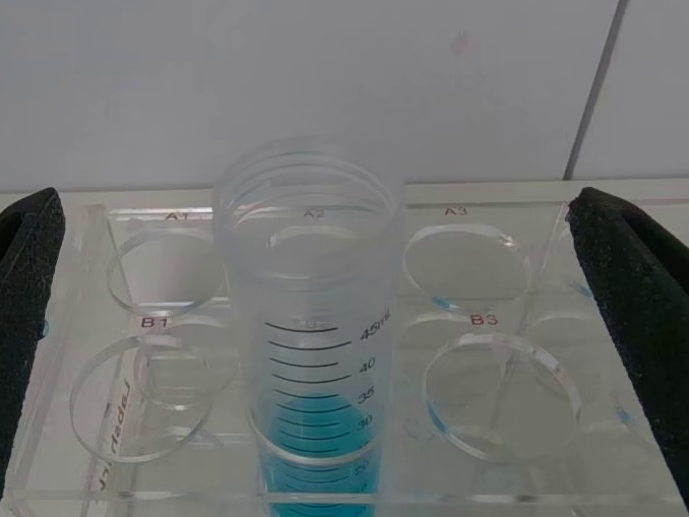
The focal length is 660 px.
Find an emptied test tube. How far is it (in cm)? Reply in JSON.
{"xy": [317, 314], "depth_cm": 9.8}
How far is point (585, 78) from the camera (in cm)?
25.7
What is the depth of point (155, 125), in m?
0.276
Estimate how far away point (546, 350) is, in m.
0.202
